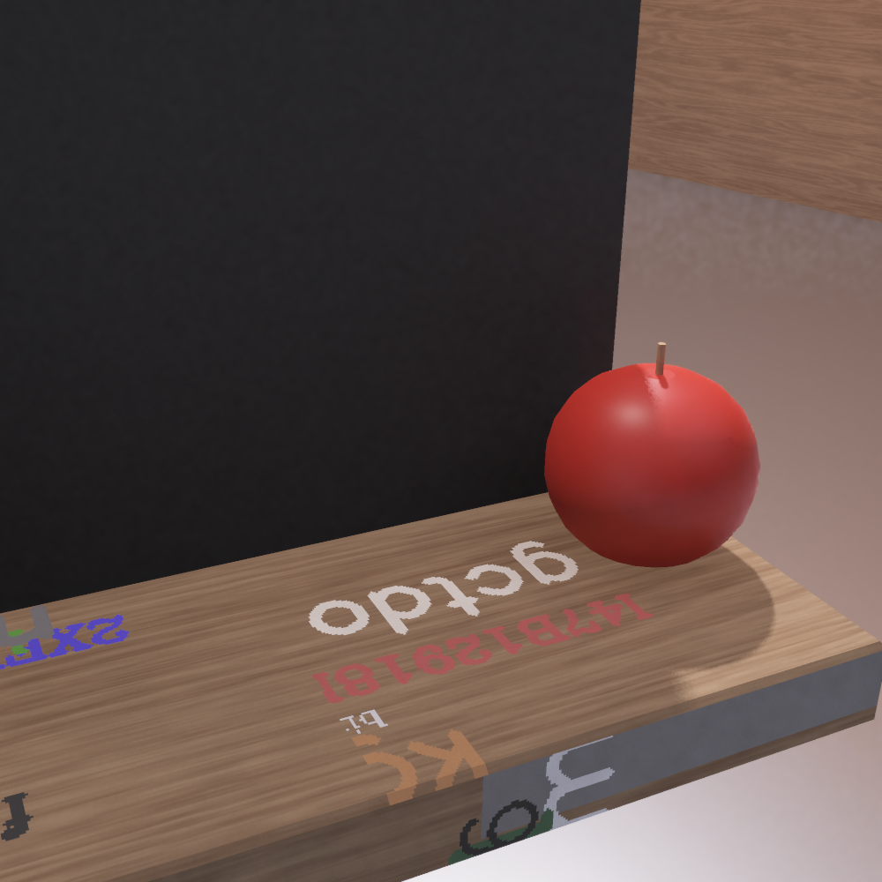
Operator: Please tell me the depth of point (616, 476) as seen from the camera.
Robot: 14.2 inches
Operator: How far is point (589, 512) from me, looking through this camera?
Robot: 14.5 inches
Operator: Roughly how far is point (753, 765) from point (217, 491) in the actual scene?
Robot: 38.8 inches
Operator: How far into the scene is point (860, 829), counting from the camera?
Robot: 45.0 inches
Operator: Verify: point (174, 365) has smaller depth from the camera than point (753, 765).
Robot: yes
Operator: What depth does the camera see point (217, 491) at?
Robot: 15.0 inches
